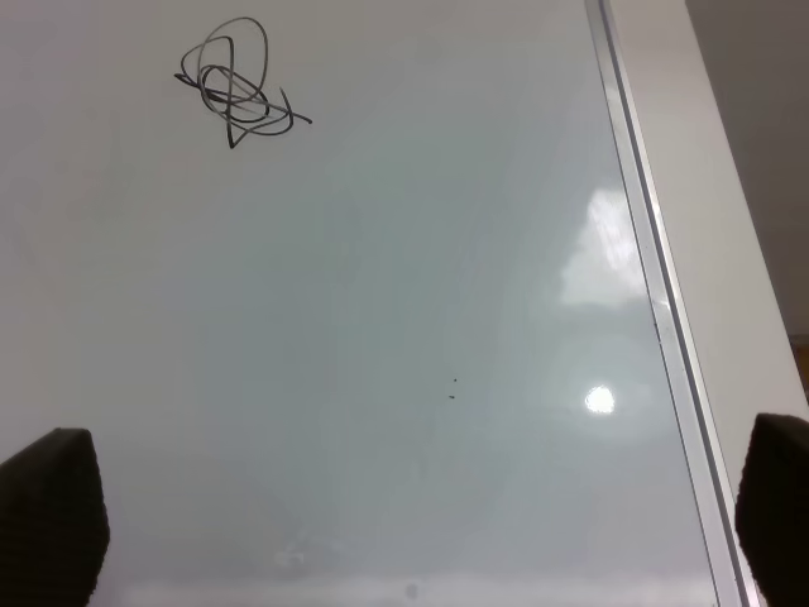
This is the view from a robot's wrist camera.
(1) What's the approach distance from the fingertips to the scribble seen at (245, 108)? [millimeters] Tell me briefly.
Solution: Something like 399 mm.
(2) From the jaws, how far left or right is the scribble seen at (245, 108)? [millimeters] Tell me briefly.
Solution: 102 mm left.
